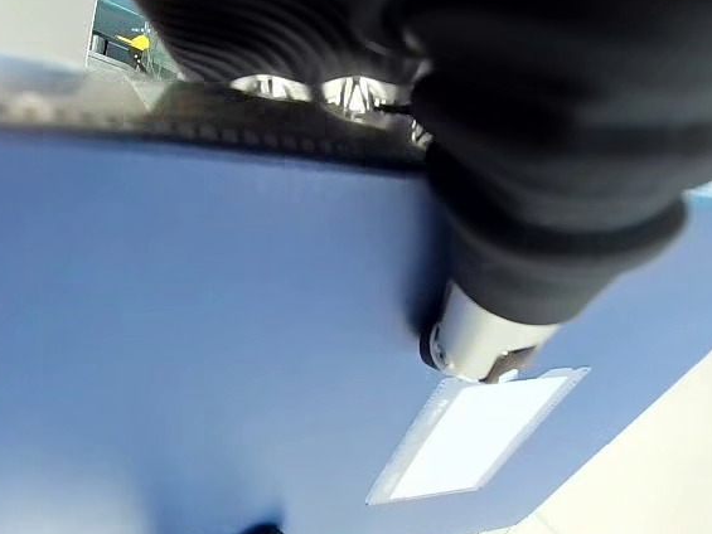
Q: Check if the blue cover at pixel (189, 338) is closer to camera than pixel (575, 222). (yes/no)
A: no
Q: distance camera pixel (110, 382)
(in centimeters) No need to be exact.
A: 9 centimeters or so.
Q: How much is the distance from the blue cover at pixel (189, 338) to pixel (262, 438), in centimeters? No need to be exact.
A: 4 centimeters or so.
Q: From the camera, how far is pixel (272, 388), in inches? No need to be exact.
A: I'd say 4 inches.
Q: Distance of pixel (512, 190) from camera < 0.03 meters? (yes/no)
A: no
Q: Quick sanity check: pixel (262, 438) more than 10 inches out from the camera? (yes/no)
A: no
